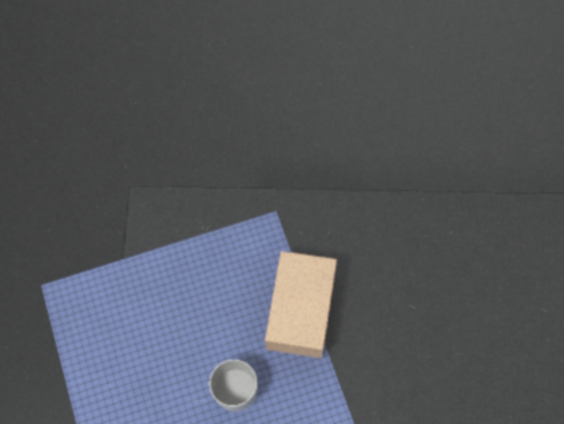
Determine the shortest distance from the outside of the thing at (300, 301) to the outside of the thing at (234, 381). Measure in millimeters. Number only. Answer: 40
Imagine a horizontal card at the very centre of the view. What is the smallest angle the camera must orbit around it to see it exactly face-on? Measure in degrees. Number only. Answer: 24
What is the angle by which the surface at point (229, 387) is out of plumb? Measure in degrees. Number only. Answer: 90
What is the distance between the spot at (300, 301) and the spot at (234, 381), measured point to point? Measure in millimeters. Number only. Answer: 144
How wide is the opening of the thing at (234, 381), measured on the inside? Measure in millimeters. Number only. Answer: 61
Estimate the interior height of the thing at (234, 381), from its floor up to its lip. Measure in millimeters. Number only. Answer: 46
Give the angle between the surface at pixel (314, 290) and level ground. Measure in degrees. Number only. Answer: 0
